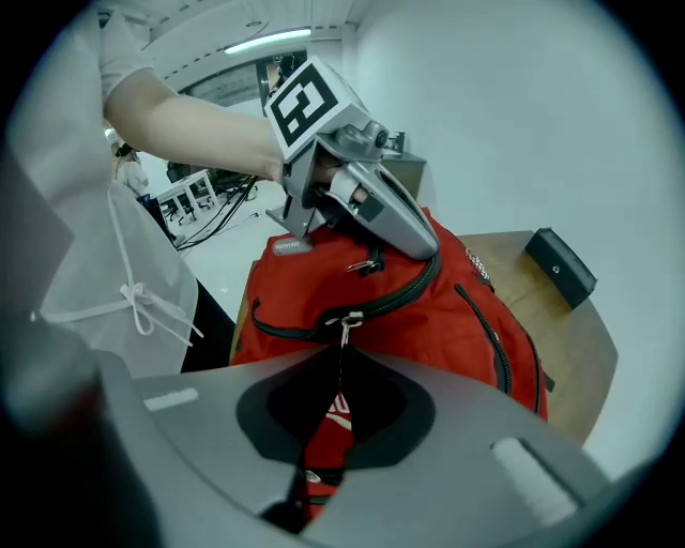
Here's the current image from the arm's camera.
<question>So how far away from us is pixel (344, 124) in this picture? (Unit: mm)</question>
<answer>Approximately 95 millimetres.</answer>
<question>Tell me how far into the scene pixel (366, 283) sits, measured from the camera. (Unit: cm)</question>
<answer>Approximately 14.5 centimetres.</answer>
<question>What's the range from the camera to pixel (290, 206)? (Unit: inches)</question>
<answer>Approximately 6.2 inches.</answer>
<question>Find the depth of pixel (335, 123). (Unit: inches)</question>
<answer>Approximately 3.5 inches.</answer>
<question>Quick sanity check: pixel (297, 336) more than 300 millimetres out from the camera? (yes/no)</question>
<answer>No.</answer>
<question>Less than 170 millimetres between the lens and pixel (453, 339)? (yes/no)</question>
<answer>Yes.</answer>
